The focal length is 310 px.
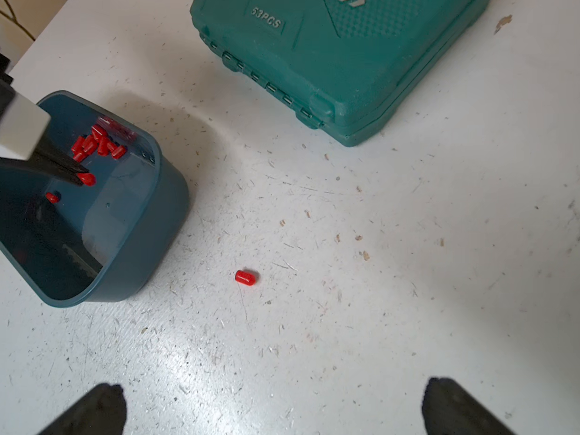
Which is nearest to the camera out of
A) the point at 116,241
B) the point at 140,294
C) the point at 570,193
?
the point at 570,193

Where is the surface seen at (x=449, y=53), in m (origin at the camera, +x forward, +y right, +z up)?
(0.289, 0.137, 0.133)

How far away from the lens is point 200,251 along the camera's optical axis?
11.76 inches

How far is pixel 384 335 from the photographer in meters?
0.234

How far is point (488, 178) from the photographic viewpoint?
248 mm

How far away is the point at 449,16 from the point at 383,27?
0.047 meters

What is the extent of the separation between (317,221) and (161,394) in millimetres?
198

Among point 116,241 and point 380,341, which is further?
point 116,241

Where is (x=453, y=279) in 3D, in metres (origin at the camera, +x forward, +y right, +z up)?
(0.234, 0.116, -0.042)

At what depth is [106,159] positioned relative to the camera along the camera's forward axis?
37.5 cm

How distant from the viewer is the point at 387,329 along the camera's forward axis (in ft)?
0.771

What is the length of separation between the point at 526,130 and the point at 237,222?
0.240 meters

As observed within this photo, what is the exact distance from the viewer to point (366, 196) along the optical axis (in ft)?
0.886

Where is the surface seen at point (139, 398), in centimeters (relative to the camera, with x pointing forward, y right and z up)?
(27.1, -13.7, -15.3)

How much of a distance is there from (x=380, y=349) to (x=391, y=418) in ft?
0.135

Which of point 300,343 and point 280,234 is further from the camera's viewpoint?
point 280,234

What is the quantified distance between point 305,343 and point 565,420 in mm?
160

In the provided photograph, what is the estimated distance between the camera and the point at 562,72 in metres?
0.258

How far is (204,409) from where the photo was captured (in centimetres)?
25.2

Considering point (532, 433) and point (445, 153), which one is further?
point (445, 153)

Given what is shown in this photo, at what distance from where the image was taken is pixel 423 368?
22.2cm

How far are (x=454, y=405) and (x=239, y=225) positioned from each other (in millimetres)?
235

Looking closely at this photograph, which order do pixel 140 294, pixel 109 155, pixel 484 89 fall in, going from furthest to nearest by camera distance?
pixel 109 155, pixel 140 294, pixel 484 89
